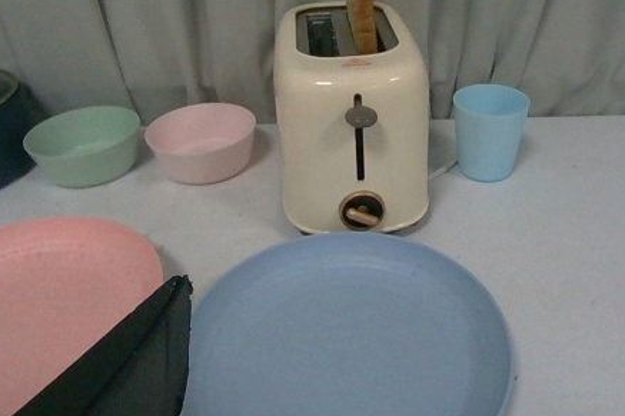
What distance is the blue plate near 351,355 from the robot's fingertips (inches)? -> 13.0 in
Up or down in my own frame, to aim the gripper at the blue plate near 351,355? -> down
